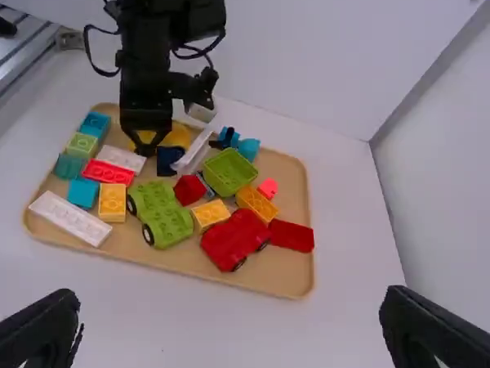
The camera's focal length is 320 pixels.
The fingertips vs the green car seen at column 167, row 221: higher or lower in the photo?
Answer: lower
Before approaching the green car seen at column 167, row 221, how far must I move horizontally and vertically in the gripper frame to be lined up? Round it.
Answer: left by 8cm, down by 15cm
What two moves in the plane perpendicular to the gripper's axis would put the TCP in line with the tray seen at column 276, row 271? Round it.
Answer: right by 6cm, down by 22cm
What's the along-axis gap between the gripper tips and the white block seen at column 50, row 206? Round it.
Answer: 27cm
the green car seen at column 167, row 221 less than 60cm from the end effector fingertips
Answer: yes
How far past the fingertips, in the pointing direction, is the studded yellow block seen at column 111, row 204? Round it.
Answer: 28cm
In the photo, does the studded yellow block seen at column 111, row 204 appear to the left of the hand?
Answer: yes
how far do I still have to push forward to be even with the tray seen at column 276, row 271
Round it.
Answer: 27cm
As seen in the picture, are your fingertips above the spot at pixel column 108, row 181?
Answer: no
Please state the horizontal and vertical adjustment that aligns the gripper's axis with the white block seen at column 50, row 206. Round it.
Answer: left by 22cm, down by 12cm
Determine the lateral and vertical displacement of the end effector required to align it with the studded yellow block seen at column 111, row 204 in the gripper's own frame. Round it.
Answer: left by 15cm, down by 12cm
